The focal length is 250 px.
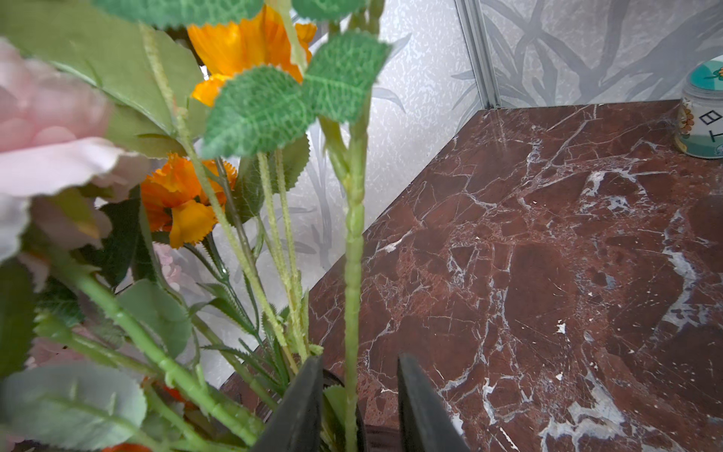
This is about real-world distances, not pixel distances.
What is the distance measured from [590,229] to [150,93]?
471mm

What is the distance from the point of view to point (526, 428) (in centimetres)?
25.2

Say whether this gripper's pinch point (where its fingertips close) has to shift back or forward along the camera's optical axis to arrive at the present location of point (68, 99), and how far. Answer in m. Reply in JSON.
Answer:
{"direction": "back", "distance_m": 0.019}

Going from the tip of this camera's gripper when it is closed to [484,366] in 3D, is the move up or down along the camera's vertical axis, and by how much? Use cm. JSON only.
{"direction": "down", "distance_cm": 10.9}

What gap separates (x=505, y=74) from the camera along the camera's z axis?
0.638m

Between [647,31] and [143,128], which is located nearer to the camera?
[143,128]

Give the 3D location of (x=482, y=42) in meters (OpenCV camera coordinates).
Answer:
(0.297, -0.415, 0.615)

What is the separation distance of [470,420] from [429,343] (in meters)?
0.093

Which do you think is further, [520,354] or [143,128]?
[520,354]

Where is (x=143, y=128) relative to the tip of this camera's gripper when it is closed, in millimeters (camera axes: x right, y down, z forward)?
(-120, -100, 44)

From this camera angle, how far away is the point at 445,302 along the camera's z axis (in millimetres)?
382

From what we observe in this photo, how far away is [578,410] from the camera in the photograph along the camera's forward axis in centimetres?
24.1

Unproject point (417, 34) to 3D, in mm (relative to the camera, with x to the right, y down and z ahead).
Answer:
(126, -396, 561)

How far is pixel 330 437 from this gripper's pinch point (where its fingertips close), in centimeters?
8.7

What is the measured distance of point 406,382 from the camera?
7.7cm

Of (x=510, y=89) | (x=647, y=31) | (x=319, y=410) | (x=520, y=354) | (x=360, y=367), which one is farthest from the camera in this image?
(x=510, y=89)

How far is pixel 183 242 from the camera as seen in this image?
0.499ft

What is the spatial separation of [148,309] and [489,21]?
776mm

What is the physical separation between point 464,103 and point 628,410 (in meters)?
0.647

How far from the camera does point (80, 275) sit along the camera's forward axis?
0.279 feet

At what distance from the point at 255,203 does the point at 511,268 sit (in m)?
0.353

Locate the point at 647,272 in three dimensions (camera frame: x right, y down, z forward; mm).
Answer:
(318, 50, 279)

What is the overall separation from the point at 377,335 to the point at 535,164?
40.1cm

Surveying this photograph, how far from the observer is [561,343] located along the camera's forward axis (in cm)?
27.9

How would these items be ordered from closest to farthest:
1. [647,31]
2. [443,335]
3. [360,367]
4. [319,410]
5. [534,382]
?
[319,410] < [534,382] < [443,335] < [360,367] < [647,31]

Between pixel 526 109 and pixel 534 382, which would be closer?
pixel 534 382

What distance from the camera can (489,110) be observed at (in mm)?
649
